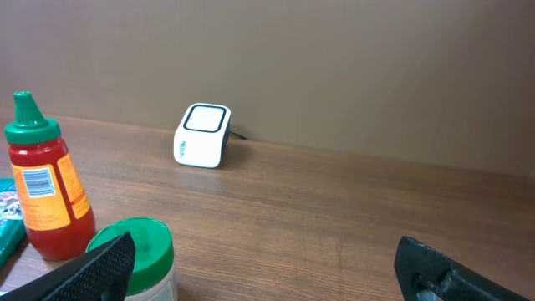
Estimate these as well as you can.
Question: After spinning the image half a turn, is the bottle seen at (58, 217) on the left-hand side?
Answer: no

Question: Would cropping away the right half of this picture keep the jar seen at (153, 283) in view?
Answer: yes

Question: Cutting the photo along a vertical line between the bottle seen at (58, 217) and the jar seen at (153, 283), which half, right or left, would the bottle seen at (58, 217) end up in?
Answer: left

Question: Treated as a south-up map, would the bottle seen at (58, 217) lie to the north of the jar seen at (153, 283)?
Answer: no

